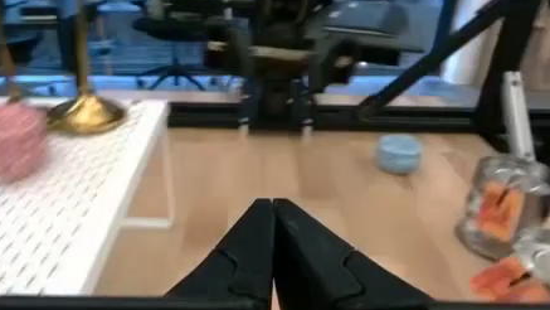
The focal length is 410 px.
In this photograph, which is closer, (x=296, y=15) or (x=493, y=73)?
(x=296, y=15)

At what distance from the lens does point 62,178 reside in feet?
0.90

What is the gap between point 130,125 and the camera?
0.35 meters

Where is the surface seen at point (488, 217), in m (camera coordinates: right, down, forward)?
(0.215, 0.063, 0.438)

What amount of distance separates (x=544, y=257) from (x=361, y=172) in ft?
0.95

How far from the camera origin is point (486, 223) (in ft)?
1.45

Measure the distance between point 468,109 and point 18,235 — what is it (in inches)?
29.87

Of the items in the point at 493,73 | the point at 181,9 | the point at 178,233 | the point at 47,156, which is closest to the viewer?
the point at 47,156

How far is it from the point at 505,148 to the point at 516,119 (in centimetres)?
5.2

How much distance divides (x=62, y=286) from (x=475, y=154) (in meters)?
0.64

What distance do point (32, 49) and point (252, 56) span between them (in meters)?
2.31

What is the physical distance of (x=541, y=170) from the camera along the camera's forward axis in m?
0.46

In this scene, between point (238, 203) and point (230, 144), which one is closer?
point (238, 203)

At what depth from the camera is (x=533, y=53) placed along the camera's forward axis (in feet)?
11.37

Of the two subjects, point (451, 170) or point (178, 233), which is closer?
point (178, 233)

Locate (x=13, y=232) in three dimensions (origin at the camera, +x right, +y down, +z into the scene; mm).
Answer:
(-152, 45, 221)

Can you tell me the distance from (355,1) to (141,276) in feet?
4.26

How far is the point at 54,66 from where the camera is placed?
2906 millimetres

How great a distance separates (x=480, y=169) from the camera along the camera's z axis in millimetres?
455

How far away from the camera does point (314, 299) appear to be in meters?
0.07

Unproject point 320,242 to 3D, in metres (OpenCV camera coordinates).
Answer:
(0.008, 0.017, 0.080)

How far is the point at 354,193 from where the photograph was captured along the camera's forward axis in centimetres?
55.8

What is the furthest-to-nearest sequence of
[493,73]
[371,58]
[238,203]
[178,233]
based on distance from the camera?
1. [371,58]
2. [493,73]
3. [238,203]
4. [178,233]
